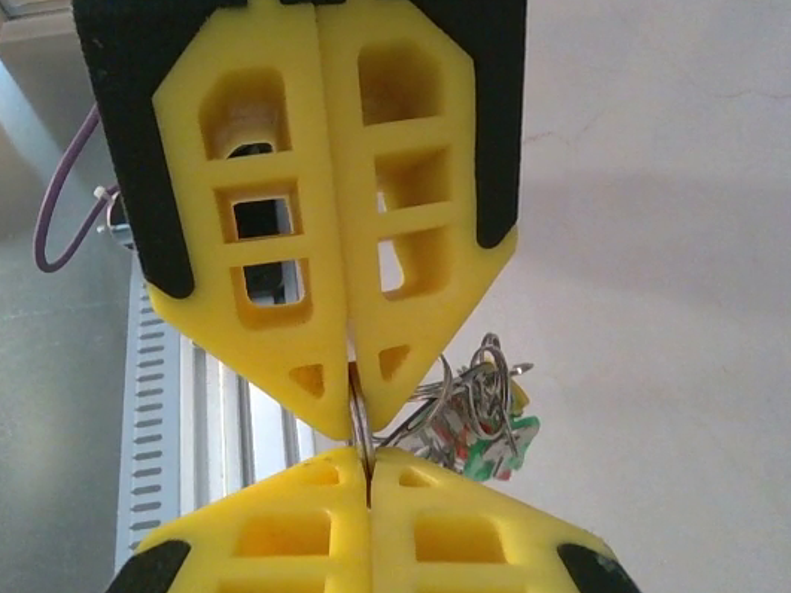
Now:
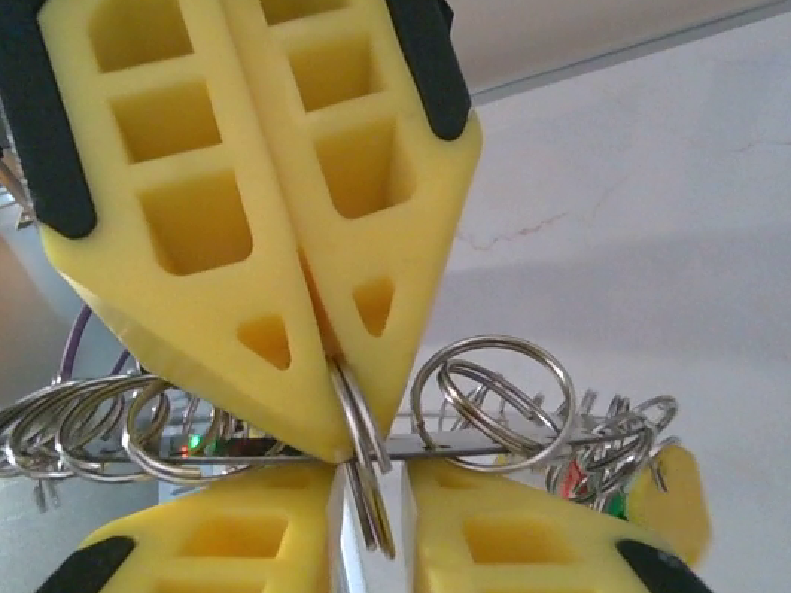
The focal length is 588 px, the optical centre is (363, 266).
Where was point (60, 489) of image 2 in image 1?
[28, 334]
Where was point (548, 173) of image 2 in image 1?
[542, 88]
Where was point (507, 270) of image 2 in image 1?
hidden
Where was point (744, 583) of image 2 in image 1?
[635, 486]
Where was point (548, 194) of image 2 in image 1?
[538, 110]
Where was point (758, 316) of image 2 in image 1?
[705, 263]
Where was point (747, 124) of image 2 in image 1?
[743, 69]
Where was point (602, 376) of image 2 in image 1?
[555, 297]
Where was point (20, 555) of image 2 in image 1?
out of view
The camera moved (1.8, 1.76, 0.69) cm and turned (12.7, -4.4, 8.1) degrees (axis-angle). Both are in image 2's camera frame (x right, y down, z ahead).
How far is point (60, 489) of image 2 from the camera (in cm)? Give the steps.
Same point in image 1: (28, 334)
Lens distortion: small
Corrected for the turn = (28, 334) rotated by (-12.7, 4.4, -8.1) degrees = (90, 511)
Disparity in x = 90 − 60 = 30 px
Pixels from centre = 90 − 363 = -273 px
Depth = (focal length × move right − pixels from centre × move ahead) ÷ disparity = (588 × 1.8 − (-273) × 0.69) ÷ 30 = (1058.4 − (-188.37)) ÷ 30 = 1246.77 ÷ 30 = 41.6 cm
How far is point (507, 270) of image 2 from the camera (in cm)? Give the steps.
Same point in image 1: hidden, so can't triangulate
Estimated depth ≈ 47.5 cm
